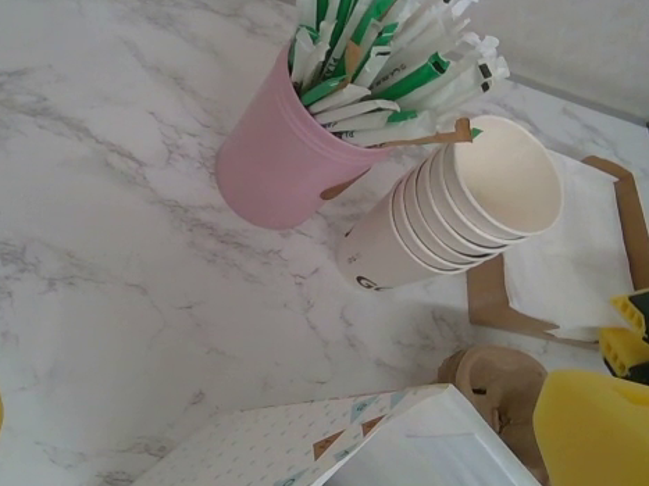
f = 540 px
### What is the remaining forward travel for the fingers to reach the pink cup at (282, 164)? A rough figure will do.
31 centimeters

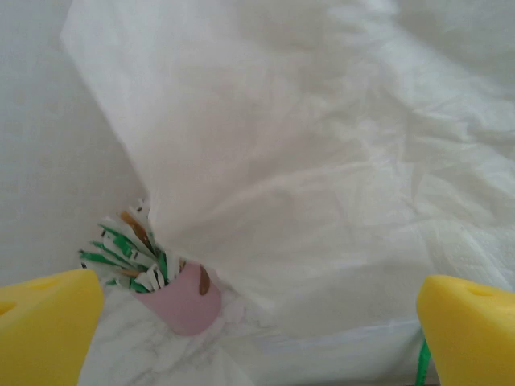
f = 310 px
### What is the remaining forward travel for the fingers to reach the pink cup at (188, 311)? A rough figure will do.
26 centimeters

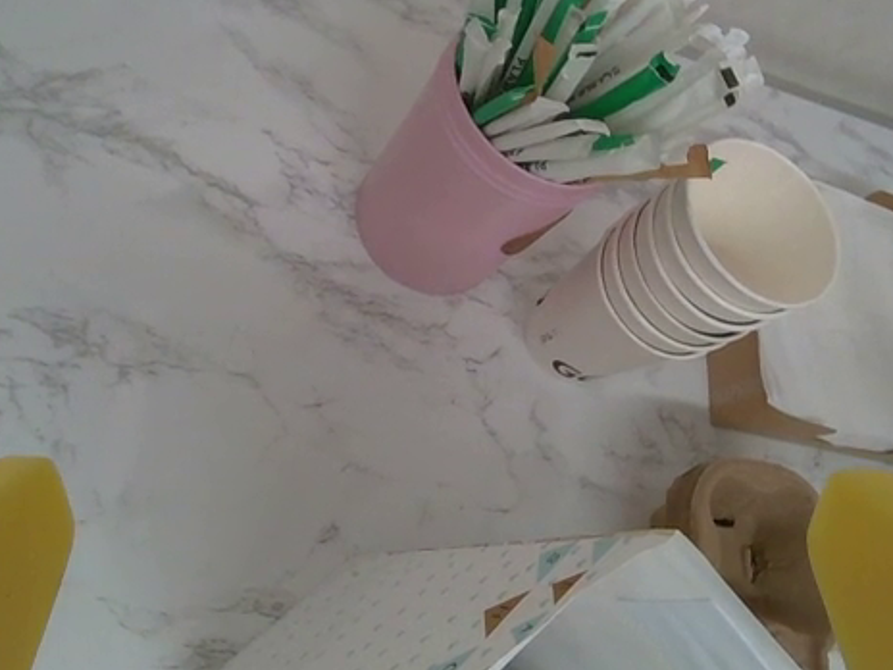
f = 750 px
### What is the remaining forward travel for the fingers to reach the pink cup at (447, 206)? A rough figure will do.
30 centimeters

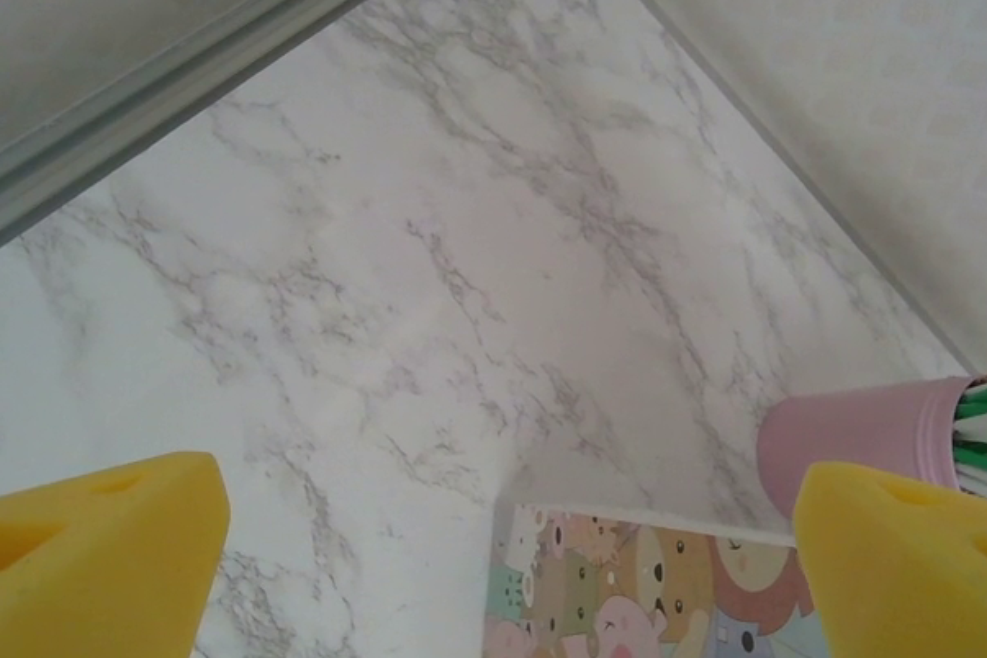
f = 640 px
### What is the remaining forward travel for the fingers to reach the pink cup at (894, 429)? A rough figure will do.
26 centimeters

